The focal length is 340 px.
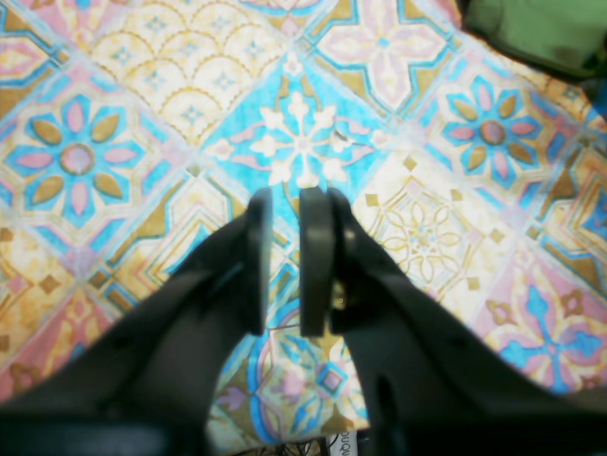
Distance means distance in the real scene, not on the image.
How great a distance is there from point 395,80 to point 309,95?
0.189ft

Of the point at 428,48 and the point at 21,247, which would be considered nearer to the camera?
the point at 21,247

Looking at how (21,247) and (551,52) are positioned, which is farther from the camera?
(551,52)

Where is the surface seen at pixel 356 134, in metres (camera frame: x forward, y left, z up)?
(0.211, -0.032, 0.057)

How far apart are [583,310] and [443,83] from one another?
16.1 centimetres

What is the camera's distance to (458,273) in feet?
0.652

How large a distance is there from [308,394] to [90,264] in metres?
0.133

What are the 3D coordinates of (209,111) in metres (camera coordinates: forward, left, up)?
(0.204, 0.056, 0.069)

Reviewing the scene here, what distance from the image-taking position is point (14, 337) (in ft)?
0.552

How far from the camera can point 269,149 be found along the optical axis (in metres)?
0.203

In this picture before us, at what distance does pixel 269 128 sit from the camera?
0.206m

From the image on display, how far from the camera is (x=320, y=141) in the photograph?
0.681 ft

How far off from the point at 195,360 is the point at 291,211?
0.129 metres

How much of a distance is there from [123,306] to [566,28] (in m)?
0.333

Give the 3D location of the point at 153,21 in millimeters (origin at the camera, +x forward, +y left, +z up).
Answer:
(213, 94, 129)

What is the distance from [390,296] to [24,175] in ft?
0.686

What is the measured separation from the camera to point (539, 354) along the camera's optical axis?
193mm

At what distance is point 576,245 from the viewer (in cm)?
21.0

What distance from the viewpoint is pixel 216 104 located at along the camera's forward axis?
0.205m

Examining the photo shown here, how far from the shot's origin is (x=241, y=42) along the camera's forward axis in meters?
0.216
